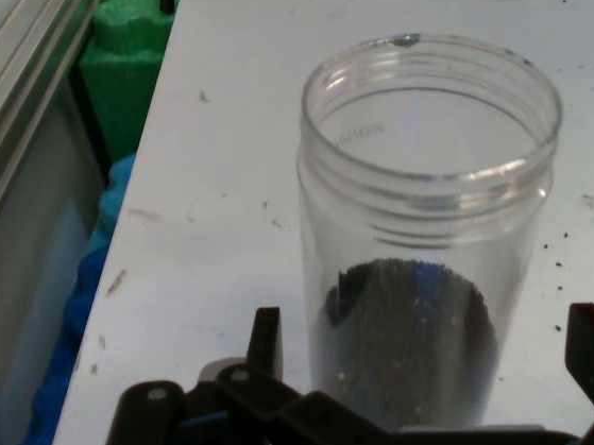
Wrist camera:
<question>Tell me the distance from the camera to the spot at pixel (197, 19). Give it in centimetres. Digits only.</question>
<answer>56.8</answer>
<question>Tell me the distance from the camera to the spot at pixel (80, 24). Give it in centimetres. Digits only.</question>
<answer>68.3</answer>
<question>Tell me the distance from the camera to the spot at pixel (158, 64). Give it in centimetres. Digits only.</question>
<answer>69.9</answer>
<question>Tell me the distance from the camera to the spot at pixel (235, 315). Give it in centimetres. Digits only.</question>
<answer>33.7</answer>
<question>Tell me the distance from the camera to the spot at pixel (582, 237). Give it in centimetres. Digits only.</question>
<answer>36.2</answer>
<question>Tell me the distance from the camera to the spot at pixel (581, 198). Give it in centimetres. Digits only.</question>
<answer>38.5</answer>
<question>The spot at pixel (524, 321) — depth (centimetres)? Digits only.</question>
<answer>32.4</answer>
